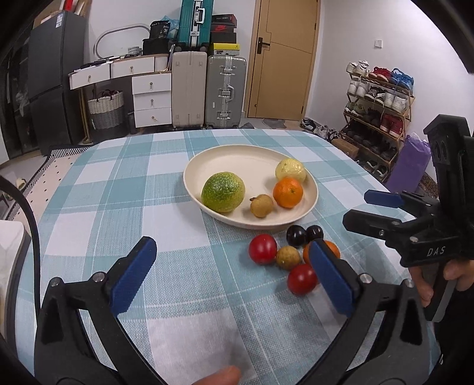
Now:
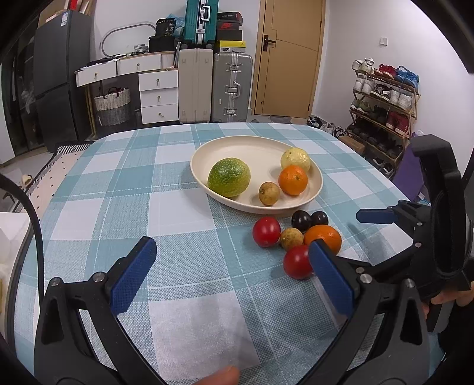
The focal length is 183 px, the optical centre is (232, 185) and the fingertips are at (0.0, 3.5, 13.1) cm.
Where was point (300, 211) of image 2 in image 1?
[295, 225]
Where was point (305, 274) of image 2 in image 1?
[302, 292]
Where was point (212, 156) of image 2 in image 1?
[206, 167]
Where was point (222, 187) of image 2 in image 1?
[216, 203]
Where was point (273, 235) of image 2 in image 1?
[270, 253]
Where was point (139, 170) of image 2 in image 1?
[131, 182]
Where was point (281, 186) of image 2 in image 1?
[276, 199]
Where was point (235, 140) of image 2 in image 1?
[229, 149]
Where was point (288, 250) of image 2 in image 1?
[286, 270]
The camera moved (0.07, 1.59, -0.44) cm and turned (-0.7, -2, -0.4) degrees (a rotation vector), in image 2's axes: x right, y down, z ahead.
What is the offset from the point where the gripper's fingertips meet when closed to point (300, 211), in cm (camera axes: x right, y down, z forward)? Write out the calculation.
In image 1: (295, 225)
Lens distortion: too large to triangulate
Depth ≈ 20.8 cm
Right of the camera ≈ 8.2 cm
Down from the camera ≈ 3.0 cm
Offset = (right, down, depth) − fingertips = (8.2, 3.0, 20.8) − (0.0, 3.5, 13.1) = (8.2, -0.5, 7.7) cm
Between the fingers? no
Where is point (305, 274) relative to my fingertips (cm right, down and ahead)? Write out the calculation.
In image 1: (302, 292)
Lens distortion: too large to triangulate
Depth ≈ 14.4 cm
Right of the camera ≈ 6.7 cm
Down from the camera ≈ 8.2 cm
Offset = (right, down, depth) − fingertips = (6.7, 8.2, 14.4) − (0.0, 3.5, 13.1) = (6.7, 4.7, 1.3) cm
Between the fingers? no
